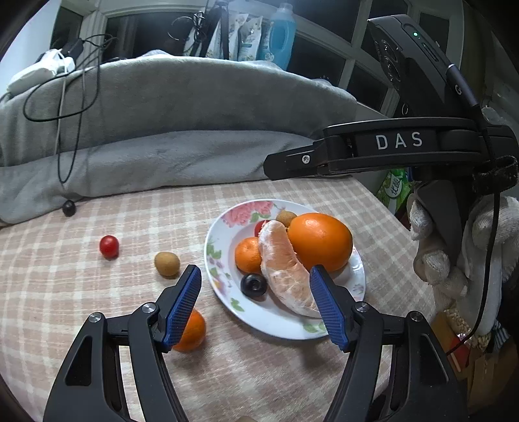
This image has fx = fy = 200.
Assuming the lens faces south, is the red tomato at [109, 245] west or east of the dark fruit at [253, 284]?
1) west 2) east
2
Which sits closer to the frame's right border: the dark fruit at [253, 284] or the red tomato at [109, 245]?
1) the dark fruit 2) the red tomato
1
